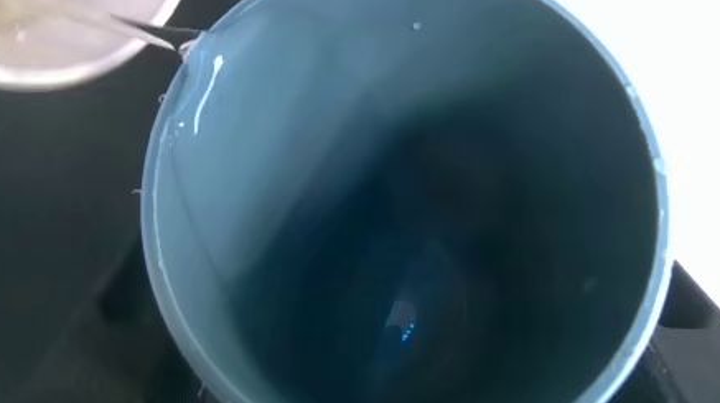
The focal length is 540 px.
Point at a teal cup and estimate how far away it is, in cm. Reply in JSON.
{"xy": [406, 209], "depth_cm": 13.3}
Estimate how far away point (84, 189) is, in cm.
23.4
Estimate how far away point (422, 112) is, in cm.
11.1
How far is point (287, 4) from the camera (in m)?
0.084
